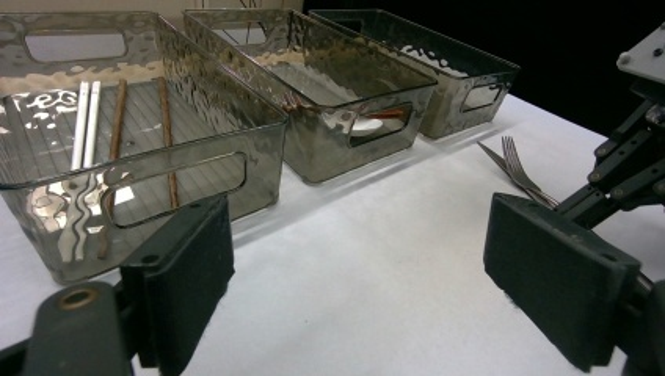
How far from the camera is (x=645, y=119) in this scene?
0.791 feet

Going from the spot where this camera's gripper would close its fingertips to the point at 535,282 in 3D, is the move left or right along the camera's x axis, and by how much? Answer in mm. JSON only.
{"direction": "right", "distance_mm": 39}

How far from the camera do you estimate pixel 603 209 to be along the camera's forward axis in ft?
0.80

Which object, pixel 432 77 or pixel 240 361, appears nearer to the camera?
pixel 240 361

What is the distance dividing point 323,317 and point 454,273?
0.11 m

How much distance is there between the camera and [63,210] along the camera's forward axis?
0.17 metres

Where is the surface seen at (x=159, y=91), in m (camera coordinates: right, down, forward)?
(-0.195, -0.109, 0.381)

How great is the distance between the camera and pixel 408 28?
0.54 meters

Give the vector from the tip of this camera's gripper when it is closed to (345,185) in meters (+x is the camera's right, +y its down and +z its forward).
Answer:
(0.003, -0.010, 0.197)

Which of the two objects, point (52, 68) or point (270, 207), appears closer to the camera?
point (270, 207)

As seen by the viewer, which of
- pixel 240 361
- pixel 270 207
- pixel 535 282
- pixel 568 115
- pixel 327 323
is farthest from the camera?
pixel 568 115

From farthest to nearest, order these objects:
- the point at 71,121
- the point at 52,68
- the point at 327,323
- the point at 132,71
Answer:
the point at 132,71 → the point at 52,68 → the point at 71,121 → the point at 327,323

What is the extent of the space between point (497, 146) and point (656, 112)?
0.19 meters

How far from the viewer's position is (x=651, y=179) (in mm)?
223

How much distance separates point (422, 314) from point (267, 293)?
101mm

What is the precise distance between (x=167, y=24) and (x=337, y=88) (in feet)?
0.69

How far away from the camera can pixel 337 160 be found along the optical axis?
0.30 m

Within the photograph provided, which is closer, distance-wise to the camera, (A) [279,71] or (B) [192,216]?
(B) [192,216]

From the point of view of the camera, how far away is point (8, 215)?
0.23m

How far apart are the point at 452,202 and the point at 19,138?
14.95 inches

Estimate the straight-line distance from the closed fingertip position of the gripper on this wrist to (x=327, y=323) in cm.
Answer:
11.7

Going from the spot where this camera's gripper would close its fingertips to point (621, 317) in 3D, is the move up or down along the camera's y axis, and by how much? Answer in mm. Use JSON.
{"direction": "down", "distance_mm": 17}

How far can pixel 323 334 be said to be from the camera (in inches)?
7.78

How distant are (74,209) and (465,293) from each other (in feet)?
0.79

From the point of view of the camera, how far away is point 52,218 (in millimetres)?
164

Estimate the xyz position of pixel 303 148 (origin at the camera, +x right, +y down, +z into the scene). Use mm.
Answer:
(-24, -34, 285)

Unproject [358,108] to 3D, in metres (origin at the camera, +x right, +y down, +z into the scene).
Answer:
(0.021, -0.064, 0.274)
